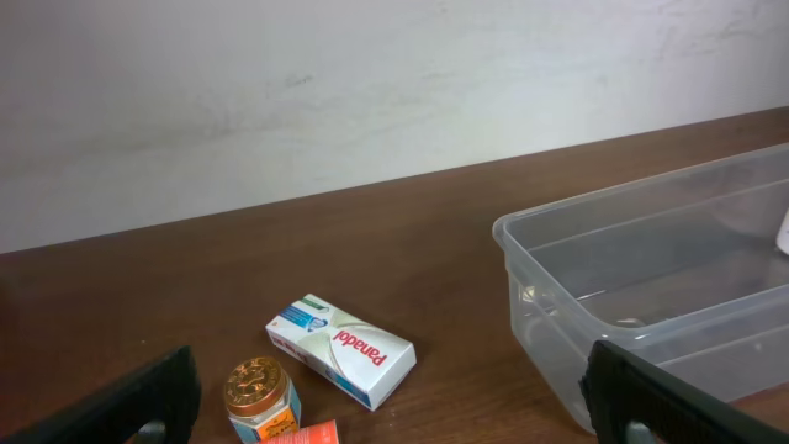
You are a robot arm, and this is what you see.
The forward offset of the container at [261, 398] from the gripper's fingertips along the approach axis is 0.097m.
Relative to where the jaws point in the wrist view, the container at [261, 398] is 0.127m down.
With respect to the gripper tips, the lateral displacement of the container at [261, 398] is 0.079m to the left.
